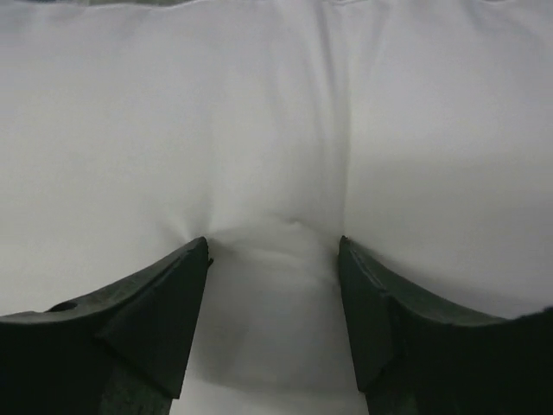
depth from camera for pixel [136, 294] Roughly 8.7 centimetres
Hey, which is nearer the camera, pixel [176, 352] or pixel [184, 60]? Pixel [176, 352]
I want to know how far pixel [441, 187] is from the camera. Roughly 14.4 centimetres
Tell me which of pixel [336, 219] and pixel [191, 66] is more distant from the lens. Pixel [191, 66]
